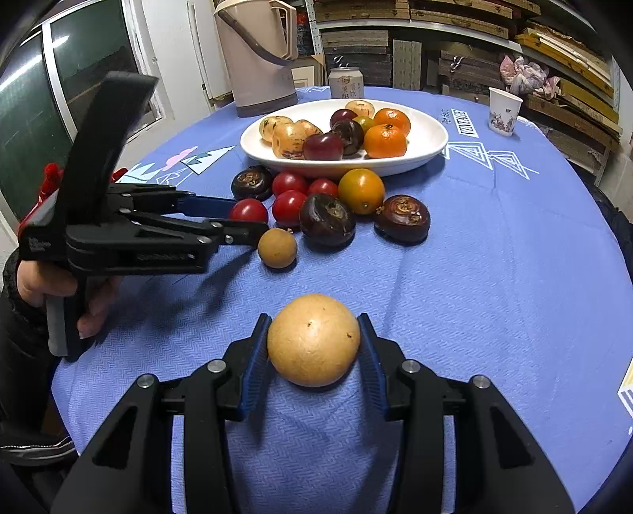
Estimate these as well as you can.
in the picture, is the white plate at pixel [427, 138] down or up relative to the dark purple fruit at pixel [326, 220]?
Options: down | up
up
If the fingers spread to 18 mm, is the dark purple fruit at pixel [326, 220] narrow enough for them?
Options: No | Yes
No
To get to the small orange fruit at pixel [394, 116], does the dark purple fruit at pixel [326, 220] need to travel up or down in the frame?
Options: up | down
up
